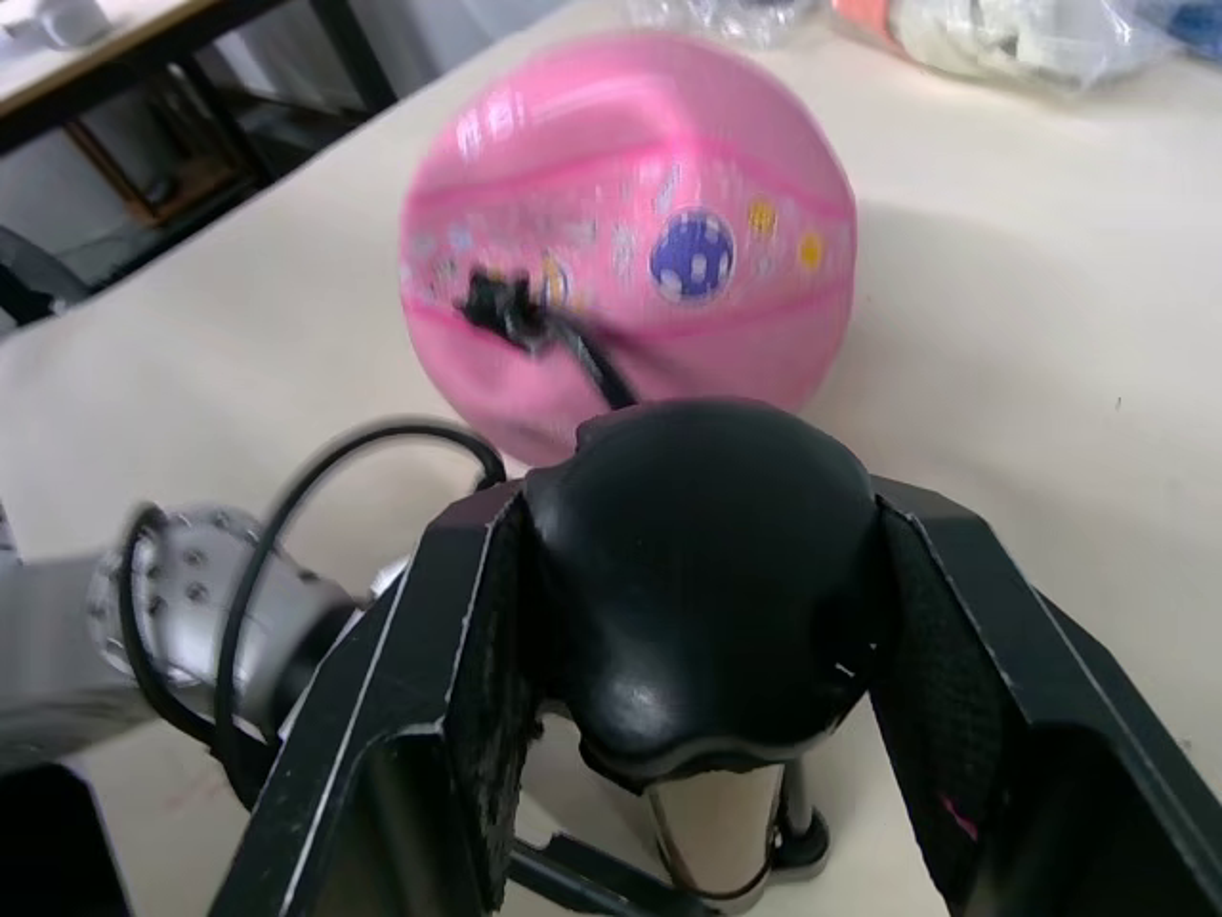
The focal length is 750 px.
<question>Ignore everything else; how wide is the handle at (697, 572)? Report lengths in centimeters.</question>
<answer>3.5 centimeters</answer>
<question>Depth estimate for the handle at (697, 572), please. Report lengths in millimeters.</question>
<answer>73 millimeters</answer>
